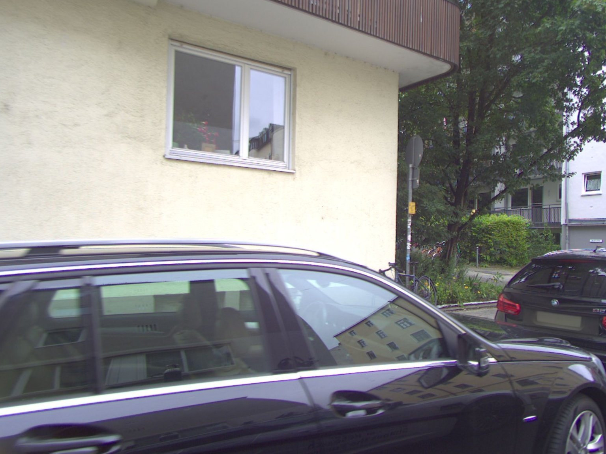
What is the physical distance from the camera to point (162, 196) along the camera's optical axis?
5044mm

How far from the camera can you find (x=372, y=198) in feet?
21.9

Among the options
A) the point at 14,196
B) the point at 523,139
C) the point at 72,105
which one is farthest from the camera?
the point at 523,139

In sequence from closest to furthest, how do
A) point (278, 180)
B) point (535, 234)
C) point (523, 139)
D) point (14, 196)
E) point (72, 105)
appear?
point (14, 196) → point (72, 105) → point (278, 180) → point (523, 139) → point (535, 234)

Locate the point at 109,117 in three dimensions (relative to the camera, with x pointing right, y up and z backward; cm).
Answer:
(-233, 127, -480)

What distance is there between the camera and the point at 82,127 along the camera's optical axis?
4652mm

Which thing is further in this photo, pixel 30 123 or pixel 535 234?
pixel 535 234

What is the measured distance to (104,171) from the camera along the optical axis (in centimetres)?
474

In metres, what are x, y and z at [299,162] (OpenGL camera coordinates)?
(-0.06, 0.95, -5.97)

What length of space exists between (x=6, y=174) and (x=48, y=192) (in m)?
0.41

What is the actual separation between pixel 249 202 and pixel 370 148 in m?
2.37

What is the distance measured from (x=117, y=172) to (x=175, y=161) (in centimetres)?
69

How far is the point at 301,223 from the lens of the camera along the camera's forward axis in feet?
19.8

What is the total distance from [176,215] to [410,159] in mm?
4079

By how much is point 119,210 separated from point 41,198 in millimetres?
783

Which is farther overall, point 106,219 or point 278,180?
point 278,180

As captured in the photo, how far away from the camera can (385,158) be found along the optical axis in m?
6.80

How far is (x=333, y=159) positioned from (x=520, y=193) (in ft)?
79.6

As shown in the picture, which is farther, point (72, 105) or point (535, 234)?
point (535, 234)

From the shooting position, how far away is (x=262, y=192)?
5.72 m

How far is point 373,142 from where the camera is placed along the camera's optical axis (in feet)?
22.0

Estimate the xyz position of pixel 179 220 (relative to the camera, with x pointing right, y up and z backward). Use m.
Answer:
(-1.62, 0.08, -5.18)

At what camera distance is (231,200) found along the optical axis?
5489 millimetres
